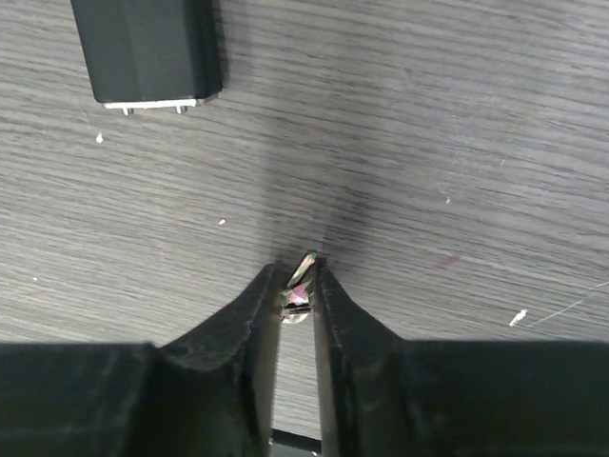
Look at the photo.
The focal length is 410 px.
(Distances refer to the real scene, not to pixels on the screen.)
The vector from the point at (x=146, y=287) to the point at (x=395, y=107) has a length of 118 millimeters.
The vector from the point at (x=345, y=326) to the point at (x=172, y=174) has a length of 84 millimeters.
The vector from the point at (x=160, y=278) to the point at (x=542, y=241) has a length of 139 millimeters.
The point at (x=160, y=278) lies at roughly 163 millimeters from the camera.
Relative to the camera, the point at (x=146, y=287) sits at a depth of 167 millimeters.
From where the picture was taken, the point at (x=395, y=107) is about 119 millimeters away.
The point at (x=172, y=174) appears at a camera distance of 140 millimeters.
